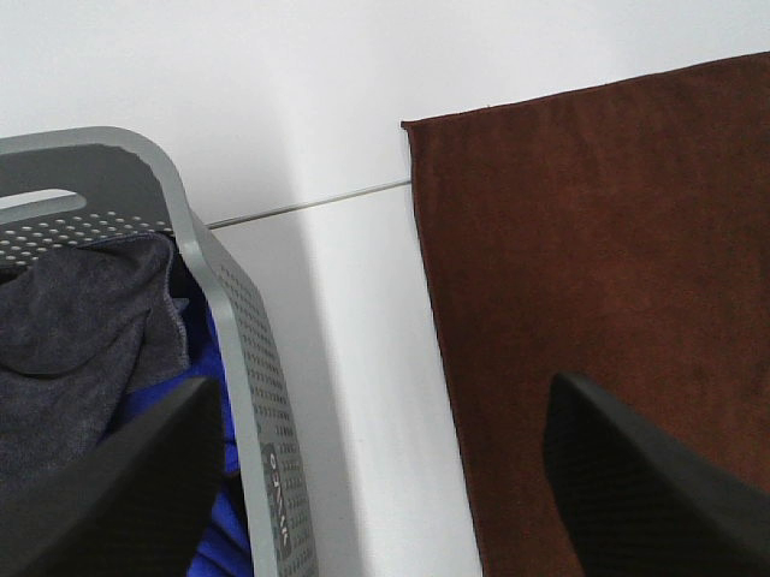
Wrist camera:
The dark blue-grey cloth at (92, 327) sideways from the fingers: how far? 18.0 centimetres left.
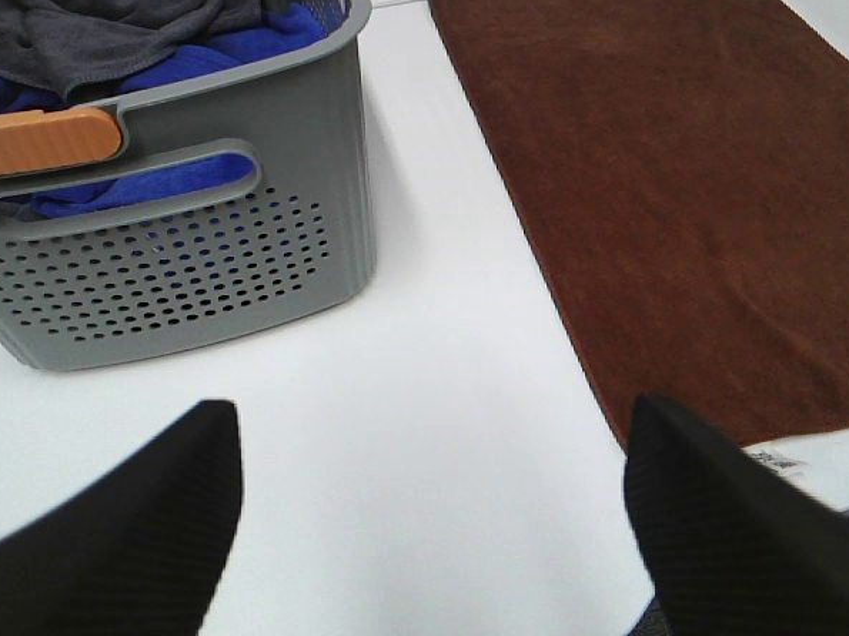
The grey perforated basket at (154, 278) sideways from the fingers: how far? 14.4 centimetres left.
